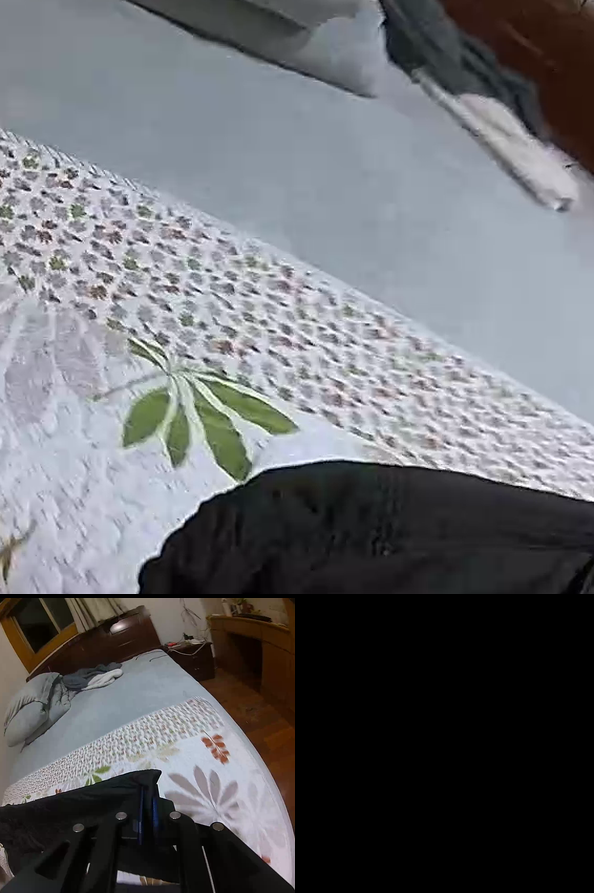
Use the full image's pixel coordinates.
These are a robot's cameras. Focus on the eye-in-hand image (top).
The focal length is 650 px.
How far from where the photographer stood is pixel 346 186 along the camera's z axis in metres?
0.749

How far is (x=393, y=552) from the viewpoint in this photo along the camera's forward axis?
13.8 centimetres

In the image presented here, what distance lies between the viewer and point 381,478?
150 millimetres

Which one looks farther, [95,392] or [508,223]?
[508,223]

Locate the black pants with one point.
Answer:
(472, 574)

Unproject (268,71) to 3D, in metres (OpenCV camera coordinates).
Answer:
(-0.033, -0.323, 0.879)

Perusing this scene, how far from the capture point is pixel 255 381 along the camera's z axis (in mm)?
453

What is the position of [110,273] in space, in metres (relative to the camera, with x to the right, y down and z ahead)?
(-0.129, -0.019, 0.441)

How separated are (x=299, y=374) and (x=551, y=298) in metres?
0.548

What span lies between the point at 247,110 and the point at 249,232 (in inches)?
9.48

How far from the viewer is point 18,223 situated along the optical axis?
16.63 inches

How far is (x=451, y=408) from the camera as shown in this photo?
1.884 ft

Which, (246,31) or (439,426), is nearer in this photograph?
(439,426)

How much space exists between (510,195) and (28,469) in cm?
98.1

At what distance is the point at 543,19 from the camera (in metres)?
1.572

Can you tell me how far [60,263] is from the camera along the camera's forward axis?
42.0cm

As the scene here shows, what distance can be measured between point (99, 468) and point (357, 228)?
1.428ft

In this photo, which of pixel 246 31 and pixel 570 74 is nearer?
pixel 246 31
